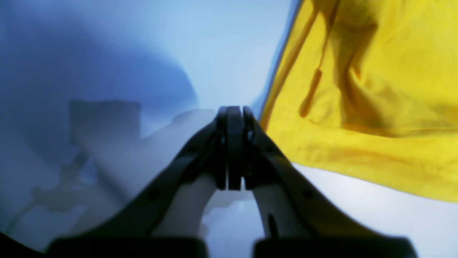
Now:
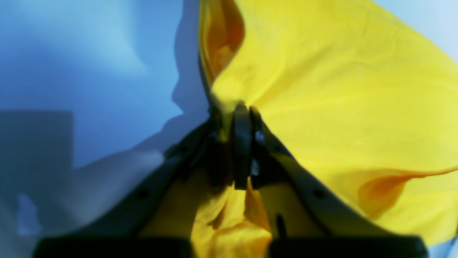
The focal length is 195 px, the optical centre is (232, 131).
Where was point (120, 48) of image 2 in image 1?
out of view
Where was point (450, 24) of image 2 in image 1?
out of view
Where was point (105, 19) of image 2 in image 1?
out of view
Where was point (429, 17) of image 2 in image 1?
out of view
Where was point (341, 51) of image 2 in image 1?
out of view
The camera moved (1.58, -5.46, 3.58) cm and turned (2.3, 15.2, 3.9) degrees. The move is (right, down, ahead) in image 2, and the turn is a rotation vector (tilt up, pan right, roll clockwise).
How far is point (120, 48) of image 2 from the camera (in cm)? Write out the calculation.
Same point in image 1: out of view, so can't triangulate
Depth ≈ 10.9 cm
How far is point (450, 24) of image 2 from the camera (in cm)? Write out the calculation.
Same point in image 1: out of view, so can't triangulate
Depth ≈ 18.0 cm
